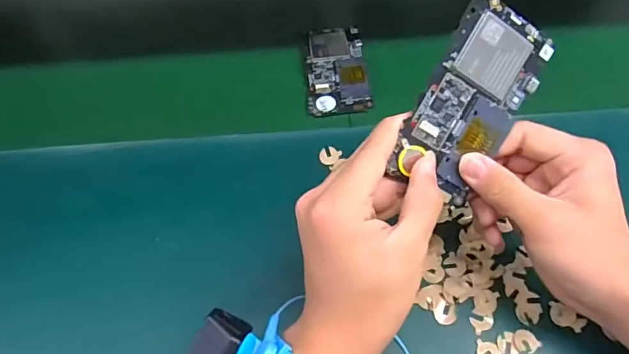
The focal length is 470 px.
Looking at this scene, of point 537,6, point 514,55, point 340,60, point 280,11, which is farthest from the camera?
point 537,6

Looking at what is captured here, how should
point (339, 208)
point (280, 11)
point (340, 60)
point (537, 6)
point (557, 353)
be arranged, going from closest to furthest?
point (339, 208) < point (557, 353) < point (340, 60) < point (280, 11) < point (537, 6)

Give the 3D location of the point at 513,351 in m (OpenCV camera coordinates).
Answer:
(0.147, 0.128, 0.331)

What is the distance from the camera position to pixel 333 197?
0.837 feet

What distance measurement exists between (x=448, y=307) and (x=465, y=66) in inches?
7.12

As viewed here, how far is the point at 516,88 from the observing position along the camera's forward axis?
0.30 m

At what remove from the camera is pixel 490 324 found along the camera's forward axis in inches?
13.40

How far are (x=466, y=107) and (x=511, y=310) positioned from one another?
0.16m

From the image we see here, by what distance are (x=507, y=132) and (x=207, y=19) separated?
0.52 metres

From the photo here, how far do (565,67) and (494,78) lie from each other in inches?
25.75

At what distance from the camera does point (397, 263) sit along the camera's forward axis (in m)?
0.27

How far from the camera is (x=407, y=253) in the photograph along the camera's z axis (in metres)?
0.27

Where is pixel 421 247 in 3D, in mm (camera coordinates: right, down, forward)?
(64, 42, 273)

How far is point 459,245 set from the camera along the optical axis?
0.38m

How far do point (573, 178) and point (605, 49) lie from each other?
2.045 ft

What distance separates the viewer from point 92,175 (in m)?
0.46

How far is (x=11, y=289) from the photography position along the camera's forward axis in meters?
0.42

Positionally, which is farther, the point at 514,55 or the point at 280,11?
the point at 280,11

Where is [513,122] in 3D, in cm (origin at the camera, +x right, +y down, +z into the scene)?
(13.1, -3.5, 29.8)

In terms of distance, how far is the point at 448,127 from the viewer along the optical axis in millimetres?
295

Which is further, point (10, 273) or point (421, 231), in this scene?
point (10, 273)

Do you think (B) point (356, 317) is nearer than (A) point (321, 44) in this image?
Yes

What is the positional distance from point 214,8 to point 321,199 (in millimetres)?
526
